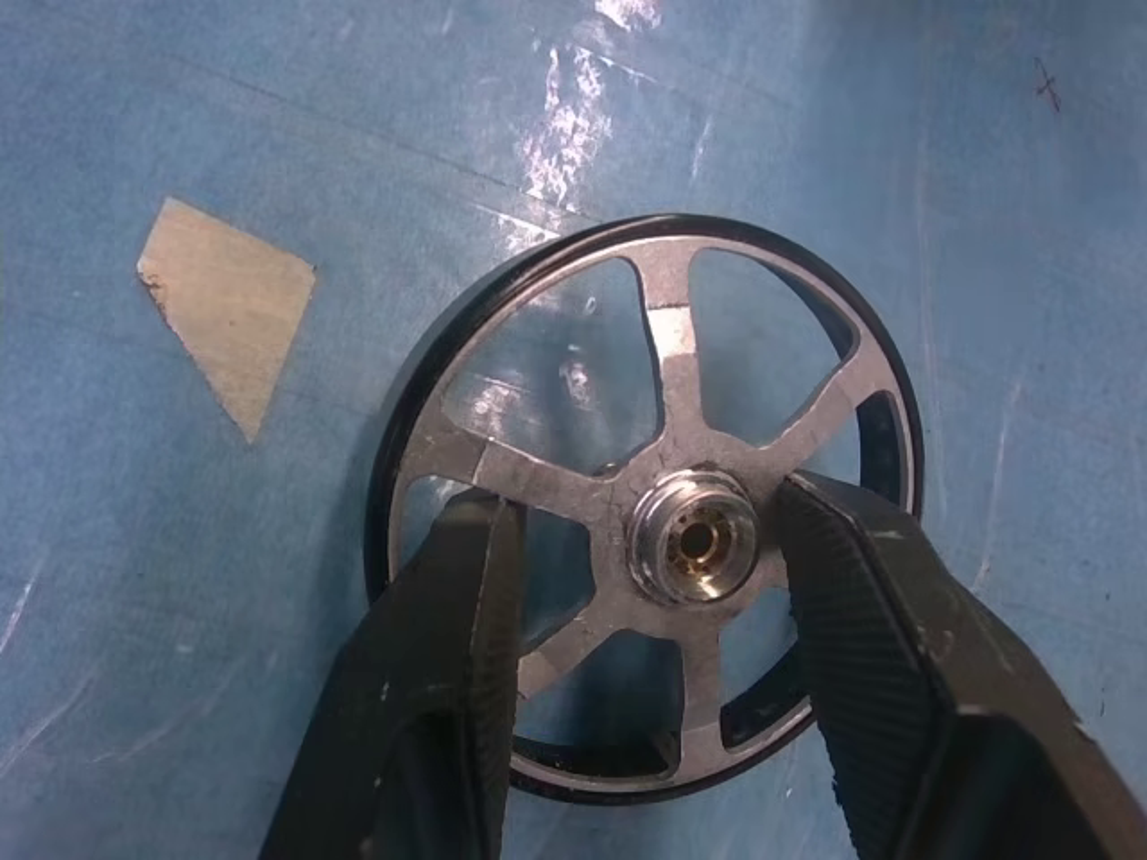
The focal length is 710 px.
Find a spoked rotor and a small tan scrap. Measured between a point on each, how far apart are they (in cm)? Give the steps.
Spoked rotor: pixel (672, 341), depth: about 9.9 cm
Small tan scrap: pixel (224, 323), depth: about 10.5 cm
Offset in the image plane: about 6.6 cm
Depth offset = 10.5 - 9.9 = 0.6 cm
Distance = sqrt(offset in the image plane^2 + depth offset^2) = sqrt(6.6^2 + 0.6^2) = 6.6 cm
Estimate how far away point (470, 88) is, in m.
0.122
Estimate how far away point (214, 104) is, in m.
0.107
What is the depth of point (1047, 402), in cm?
15.7
